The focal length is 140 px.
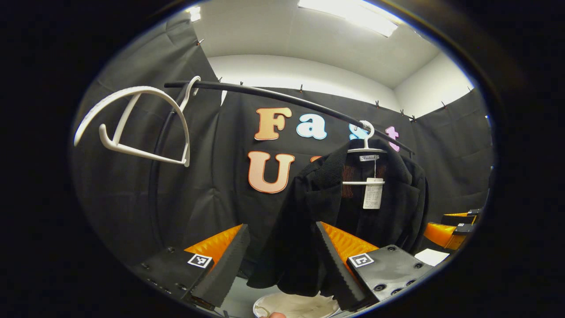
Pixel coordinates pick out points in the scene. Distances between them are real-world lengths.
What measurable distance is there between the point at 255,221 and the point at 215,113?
0.991m

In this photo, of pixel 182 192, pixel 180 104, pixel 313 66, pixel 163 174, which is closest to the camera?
pixel 180 104

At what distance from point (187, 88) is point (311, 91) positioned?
46.76 inches

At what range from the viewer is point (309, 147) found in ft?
3.264

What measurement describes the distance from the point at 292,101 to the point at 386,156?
0.284m

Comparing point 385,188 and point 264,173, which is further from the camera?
point 264,173

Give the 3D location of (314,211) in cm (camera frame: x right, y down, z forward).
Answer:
(7.6, 13.3, 30.3)

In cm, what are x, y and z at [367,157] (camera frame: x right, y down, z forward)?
(23.1, -1.1, 33.0)

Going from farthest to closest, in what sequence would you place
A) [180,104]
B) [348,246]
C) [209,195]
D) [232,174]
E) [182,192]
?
[232,174] → [209,195] → [182,192] → [180,104] → [348,246]

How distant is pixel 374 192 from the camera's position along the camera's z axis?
298 mm

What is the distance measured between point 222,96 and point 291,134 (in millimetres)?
752

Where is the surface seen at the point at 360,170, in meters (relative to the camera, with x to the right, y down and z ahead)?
(0.209, 0.030, 0.333)

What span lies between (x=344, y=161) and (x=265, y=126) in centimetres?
81.1

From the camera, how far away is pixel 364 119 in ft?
3.468

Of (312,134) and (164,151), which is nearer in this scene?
(164,151)

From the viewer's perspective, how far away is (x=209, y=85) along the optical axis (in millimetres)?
213

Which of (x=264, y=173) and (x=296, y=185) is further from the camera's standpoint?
(x=264, y=173)

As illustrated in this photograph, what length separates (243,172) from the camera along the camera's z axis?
1001 mm

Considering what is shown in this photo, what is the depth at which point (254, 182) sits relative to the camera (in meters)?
0.977

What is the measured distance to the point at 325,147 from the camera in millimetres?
992

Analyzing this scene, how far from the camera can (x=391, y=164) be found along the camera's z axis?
267 mm

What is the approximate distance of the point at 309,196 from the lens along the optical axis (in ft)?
1.034

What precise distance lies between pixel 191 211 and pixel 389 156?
3.417 ft
